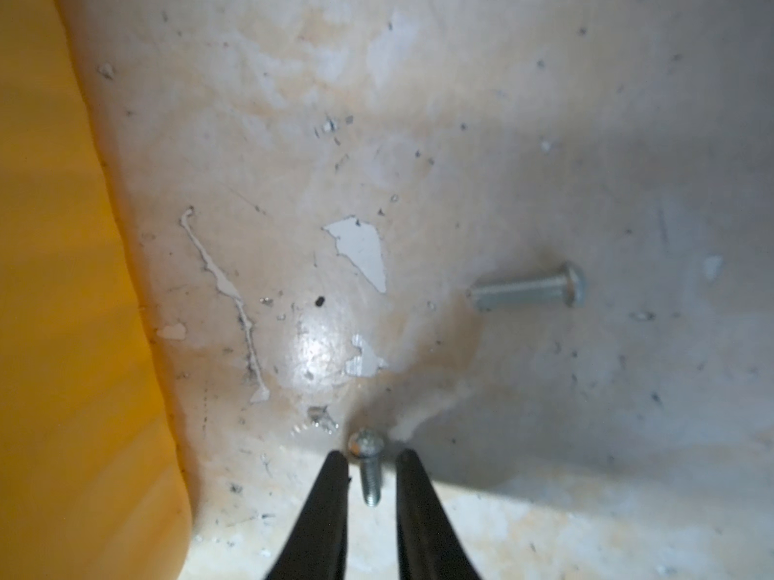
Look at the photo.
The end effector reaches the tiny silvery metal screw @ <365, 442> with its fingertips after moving 0.001 meters left, 0.006 meters up and 0.005 meters forward.
